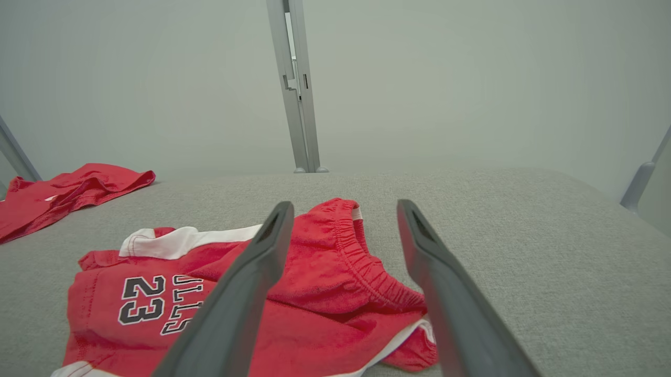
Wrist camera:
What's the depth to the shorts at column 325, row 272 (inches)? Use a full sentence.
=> The range from the camera to the shorts at column 325, row 272 is 7.5 inches.
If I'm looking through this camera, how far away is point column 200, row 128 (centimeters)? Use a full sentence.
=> The range from the camera to point column 200, row 128 is 75.1 centimeters.
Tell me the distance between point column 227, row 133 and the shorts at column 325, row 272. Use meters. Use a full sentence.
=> From point column 227, row 133 to the shorts at column 325, row 272 it is 0.677 meters.
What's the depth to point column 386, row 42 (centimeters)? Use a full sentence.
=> From the lens, point column 386, row 42 is about 60.1 centimeters away.
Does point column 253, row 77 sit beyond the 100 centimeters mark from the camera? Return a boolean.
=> false
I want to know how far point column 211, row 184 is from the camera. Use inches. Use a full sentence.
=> Point column 211, row 184 is at a depth of 17.9 inches.
